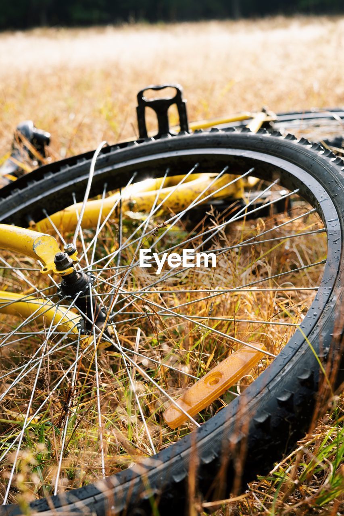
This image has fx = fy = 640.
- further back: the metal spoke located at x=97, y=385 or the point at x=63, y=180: The point at x=63, y=180
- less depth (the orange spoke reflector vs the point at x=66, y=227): The orange spoke reflector
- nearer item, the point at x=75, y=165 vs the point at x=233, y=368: The point at x=233, y=368
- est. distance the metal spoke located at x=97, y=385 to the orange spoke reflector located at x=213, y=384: 139 mm
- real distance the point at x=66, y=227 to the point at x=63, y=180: 81 mm
